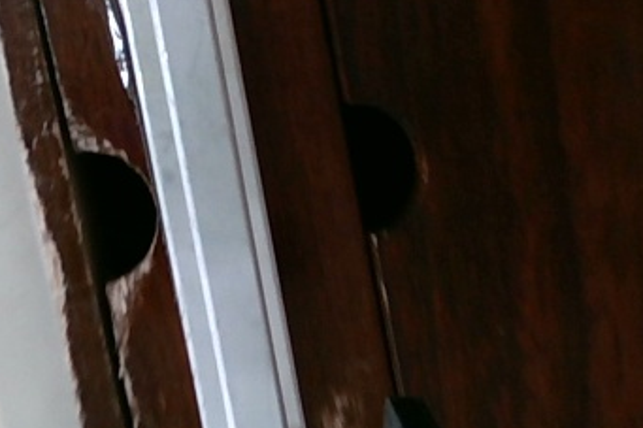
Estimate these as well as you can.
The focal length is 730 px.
Alignment to the white bar handle at (202, 183), two components please: lateral and vertical. In inches, please. Use signs: + is right and up.
Answer: (+0.3, +1.3)
What's the distance from my viewpoint to the white bar handle at (202, 183) (inches)?
Answer: 7.9
